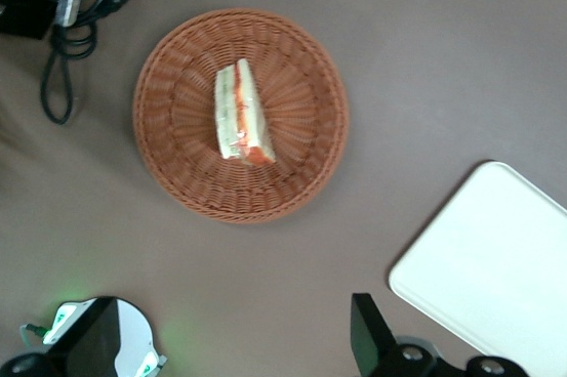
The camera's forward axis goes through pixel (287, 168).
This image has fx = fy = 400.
Q: Measured from the camera, what are the coordinates of the sandwich along x forward, y left, z up? Please use cm.
A: (49.7, 5.8, 6.9)
